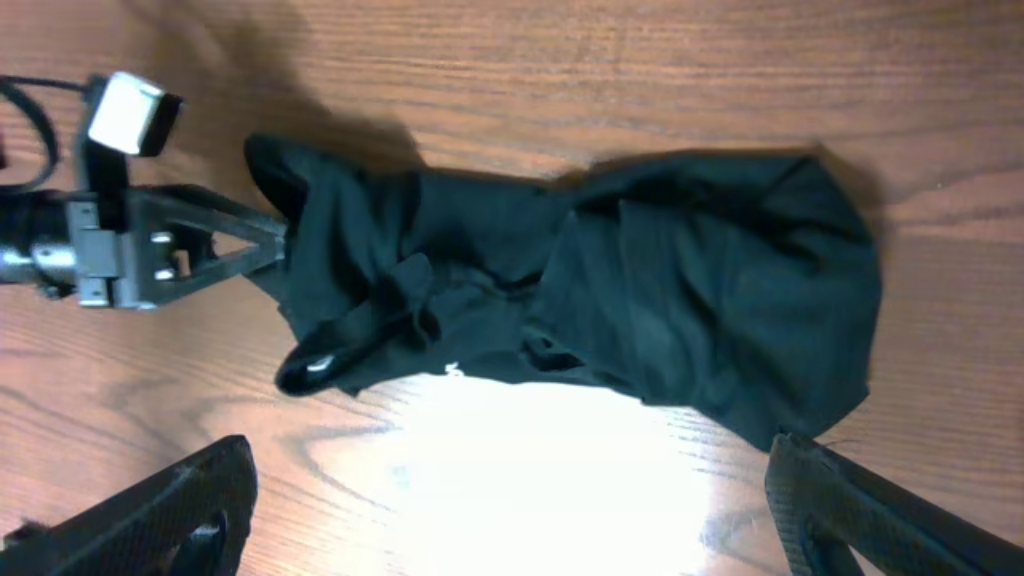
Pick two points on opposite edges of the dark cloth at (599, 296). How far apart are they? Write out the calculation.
Real size ≈ 40.4 cm
Opposite edges: (259, 284), (877, 306)
Size in pixels = √((877 − 259)² + (306 − 284)²) = 618 px
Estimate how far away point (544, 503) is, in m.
0.38
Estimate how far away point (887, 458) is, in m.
0.31
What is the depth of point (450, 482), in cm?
40.2
